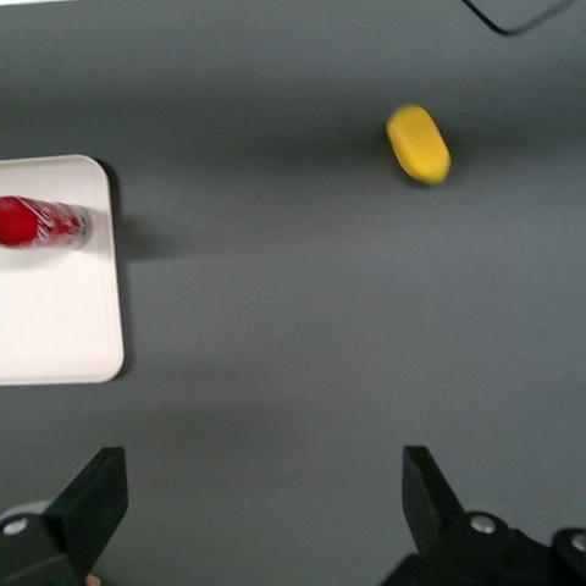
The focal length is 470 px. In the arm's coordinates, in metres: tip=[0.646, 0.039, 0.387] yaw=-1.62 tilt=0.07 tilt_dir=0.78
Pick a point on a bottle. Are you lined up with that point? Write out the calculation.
Bottle: pixel (16, 222)
Where the gripper would land: (300, 311)
Offset right in the picture ≈ -0.256 m
Offset up in the picture ≈ 0.103 m
Picture right, in the arm's axes = (cos(yaw), sin(yaw)) = (cos(-1.62), sin(-1.62)) = (-0.049, -0.999)
Picture up, in the arm's axes = (-sin(yaw), cos(yaw)) = (0.999, -0.049)
Move = offset right × picture right + offset up × picture up = -0.256 × (-0.049, -0.999) + 0.103 × (0.999, -0.049) = (0.115, 0.251) m
Target = tip + move = (0.646, 0.039) + (0.115, 0.251) = (0.761, 0.290) m
Length of the move = √(0.115² + 0.251²) = 0.276 m
Lined up (within 0.02 m)? 0.276 ≥ 0.02, so no
